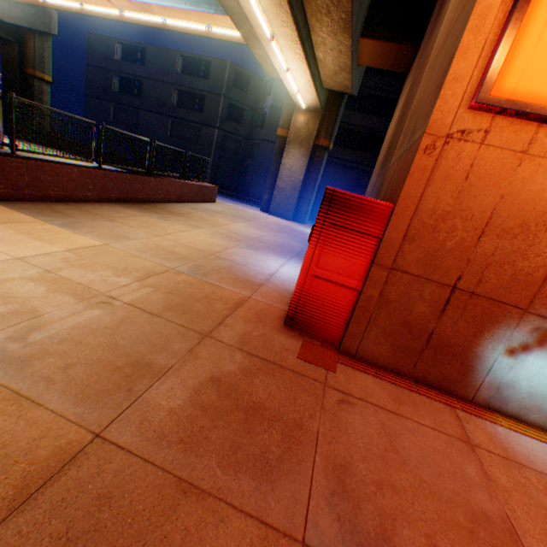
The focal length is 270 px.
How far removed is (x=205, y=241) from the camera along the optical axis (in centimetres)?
731

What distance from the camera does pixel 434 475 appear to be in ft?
7.48

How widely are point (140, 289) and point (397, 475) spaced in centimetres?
366

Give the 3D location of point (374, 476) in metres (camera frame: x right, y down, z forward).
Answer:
(0.79, 1.58, 2.13)

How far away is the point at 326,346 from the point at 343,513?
207 centimetres

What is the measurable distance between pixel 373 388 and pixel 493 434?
4.29 feet

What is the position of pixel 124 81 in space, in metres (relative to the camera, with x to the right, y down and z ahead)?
(-16.49, -21.21, 30.23)

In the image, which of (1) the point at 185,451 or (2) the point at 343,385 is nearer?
(1) the point at 185,451

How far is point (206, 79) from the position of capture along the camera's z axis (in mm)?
27859

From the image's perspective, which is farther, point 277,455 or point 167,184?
point 167,184

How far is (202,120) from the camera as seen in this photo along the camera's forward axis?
92.4ft

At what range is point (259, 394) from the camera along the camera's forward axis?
2623 mm

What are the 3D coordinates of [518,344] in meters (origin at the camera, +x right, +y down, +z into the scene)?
(2.81, 0.82, 3.13)

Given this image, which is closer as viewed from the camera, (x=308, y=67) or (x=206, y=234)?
(x=206, y=234)

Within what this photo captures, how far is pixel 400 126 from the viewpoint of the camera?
20.7 feet

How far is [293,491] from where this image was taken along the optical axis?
6.13 ft

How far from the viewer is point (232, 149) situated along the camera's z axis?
29.8 meters

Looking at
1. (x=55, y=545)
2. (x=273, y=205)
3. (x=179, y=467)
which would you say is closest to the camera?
(x=55, y=545)

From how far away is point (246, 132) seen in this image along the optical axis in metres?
29.5

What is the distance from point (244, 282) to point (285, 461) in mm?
3499

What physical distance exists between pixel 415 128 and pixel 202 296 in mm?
3816

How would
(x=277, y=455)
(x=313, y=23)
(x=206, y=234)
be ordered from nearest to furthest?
(x=277, y=455) < (x=206, y=234) < (x=313, y=23)

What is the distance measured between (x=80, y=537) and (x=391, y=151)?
7.33 m
